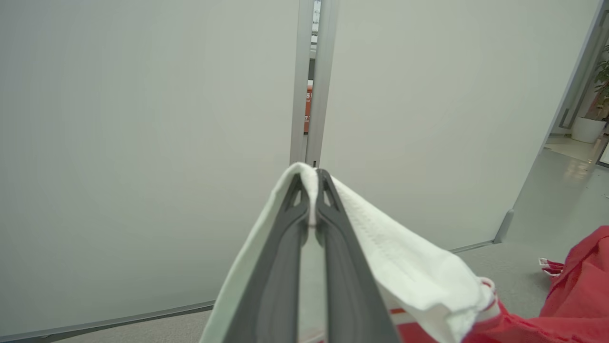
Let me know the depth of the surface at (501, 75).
Approximately 68.6cm.
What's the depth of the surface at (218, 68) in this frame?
Approximately 46.0cm.
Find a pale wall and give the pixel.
(142, 143)
